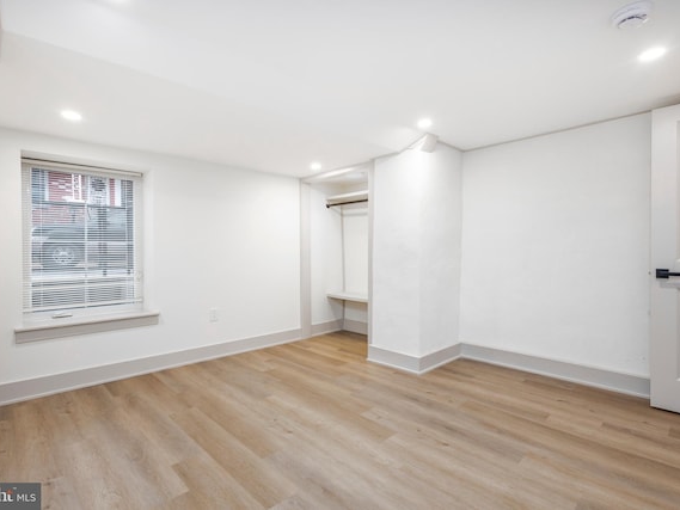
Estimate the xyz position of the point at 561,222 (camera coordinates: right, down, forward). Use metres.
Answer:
(2.05, -0.30, 3.15)

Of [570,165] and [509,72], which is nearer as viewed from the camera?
[509,72]

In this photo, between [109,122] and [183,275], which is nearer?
[109,122]

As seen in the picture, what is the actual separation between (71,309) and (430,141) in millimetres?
3718

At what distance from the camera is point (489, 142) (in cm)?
350

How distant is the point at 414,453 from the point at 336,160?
2872 millimetres

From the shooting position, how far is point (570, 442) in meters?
2.11

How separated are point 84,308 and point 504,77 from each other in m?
3.97

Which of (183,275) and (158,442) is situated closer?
(158,442)

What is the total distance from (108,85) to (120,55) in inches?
14.2

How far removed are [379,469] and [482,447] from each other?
68 cm

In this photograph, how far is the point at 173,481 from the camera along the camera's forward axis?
1.77 m

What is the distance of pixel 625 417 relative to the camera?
7.92 feet

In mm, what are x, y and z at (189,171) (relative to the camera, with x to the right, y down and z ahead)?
(-1604, -891, 3624)

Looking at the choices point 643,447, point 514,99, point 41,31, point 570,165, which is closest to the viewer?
point 41,31

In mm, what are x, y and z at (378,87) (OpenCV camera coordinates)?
(260, -1140, 2316)

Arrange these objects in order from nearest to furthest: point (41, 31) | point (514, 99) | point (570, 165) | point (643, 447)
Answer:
point (41, 31)
point (643, 447)
point (514, 99)
point (570, 165)

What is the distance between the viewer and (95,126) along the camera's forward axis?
267 centimetres

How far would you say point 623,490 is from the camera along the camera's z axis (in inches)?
66.6

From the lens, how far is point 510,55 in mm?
1931

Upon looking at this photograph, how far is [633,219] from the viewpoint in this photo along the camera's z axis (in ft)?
9.17

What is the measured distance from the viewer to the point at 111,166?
3.26m

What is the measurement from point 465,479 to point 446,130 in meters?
2.73
